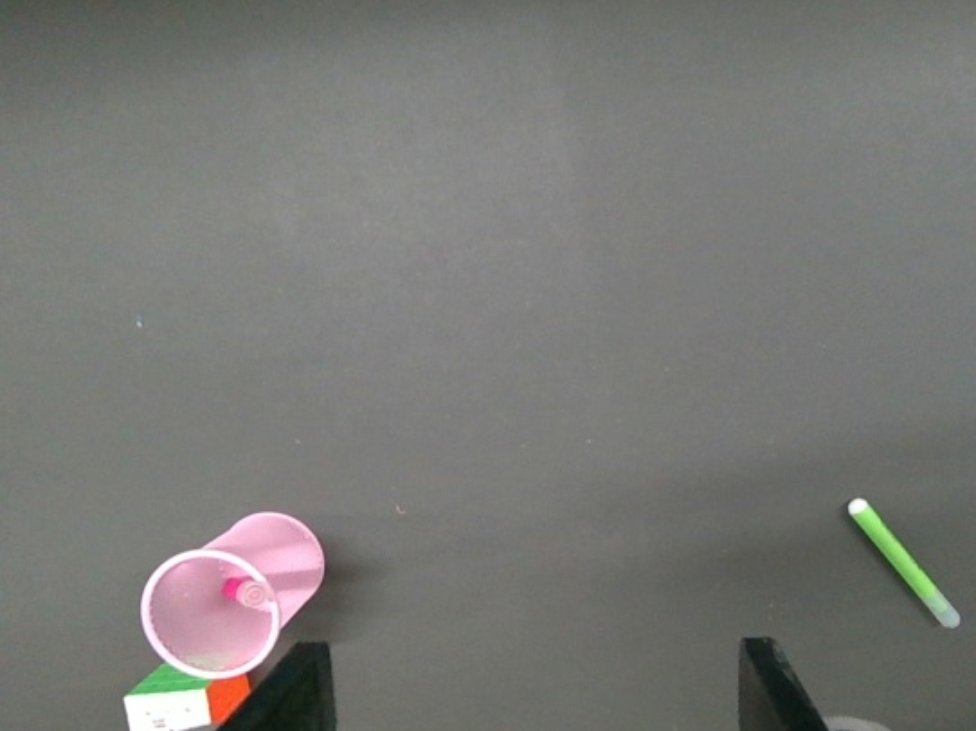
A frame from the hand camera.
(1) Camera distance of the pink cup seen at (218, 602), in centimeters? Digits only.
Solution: 51.4
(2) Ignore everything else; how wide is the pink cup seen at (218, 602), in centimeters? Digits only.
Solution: 8.2
